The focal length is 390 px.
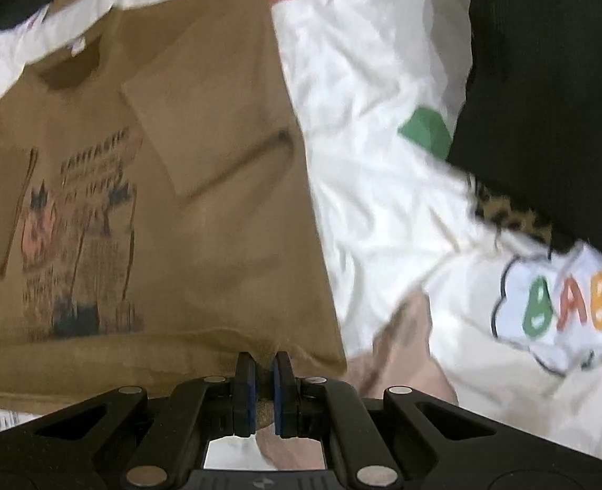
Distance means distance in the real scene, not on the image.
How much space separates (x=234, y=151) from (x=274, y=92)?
72mm

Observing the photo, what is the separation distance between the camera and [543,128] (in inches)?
8.80

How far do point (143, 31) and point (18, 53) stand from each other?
13.13 inches

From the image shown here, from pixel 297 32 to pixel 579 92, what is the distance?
0.280 m

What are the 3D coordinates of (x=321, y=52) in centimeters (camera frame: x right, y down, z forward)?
(2.3, -19.4, 36.1)

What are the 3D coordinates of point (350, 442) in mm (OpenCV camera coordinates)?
(10, 37, 67)

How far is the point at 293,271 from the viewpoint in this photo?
1.070 ft

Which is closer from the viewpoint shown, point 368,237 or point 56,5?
point 368,237

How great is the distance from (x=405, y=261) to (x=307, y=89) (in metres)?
0.185

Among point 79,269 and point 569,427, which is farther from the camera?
point 79,269

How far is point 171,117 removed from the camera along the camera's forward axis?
384 millimetres

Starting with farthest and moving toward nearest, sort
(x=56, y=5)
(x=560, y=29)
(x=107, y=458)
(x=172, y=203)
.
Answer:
(x=56, y=5), (x=172, y=203), (x=560, y=29), (x=107, y=458)

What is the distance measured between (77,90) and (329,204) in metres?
0.366

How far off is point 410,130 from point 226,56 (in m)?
0.207

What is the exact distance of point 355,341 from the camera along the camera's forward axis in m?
0.310

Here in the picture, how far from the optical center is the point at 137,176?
385 mm

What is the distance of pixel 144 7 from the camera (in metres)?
0.425

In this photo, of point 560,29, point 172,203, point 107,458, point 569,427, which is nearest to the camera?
point 107,458

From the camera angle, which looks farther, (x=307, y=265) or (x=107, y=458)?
(x=307, y=265)

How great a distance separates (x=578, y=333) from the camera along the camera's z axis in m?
0.262

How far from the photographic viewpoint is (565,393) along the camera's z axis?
0.256 meters

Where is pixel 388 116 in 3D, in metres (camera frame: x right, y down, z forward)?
(0.079, -0.116, 0.336)

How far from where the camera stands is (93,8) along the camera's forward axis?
47.4 centimetres
